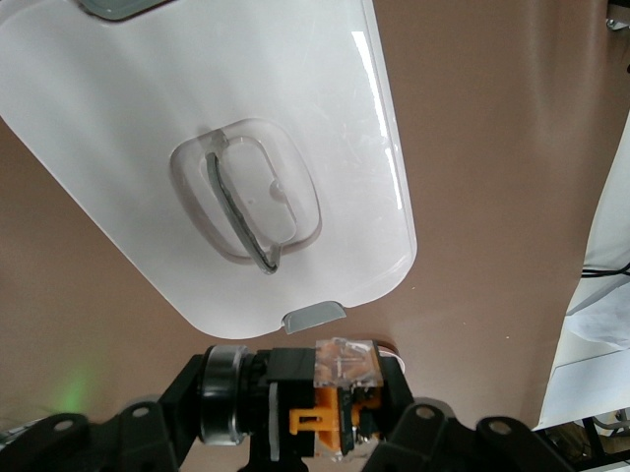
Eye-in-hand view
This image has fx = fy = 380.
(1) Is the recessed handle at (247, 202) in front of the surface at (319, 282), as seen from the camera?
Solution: Yep.
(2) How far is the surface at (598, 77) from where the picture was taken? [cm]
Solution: I'd say 42.3 cm.
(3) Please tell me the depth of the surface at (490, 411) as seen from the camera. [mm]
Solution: That's 978 mm.
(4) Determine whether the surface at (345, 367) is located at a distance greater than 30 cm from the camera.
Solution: Nope.
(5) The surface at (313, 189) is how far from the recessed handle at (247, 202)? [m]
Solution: They're about 0.052 m apart.
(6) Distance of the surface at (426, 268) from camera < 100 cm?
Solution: Yep.
